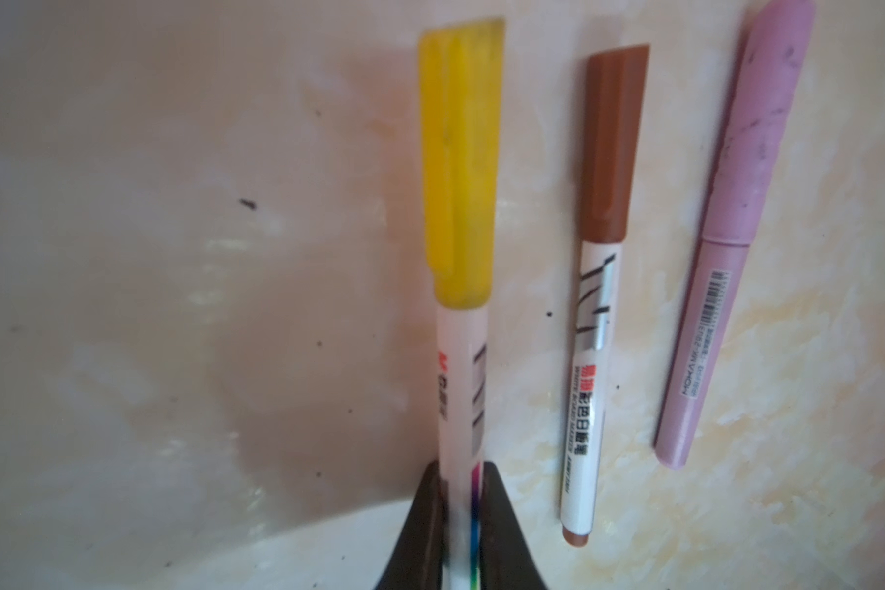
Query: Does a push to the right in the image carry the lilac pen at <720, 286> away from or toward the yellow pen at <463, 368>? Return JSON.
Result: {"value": "away from"}
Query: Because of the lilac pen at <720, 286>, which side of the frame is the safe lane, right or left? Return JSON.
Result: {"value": "left"}
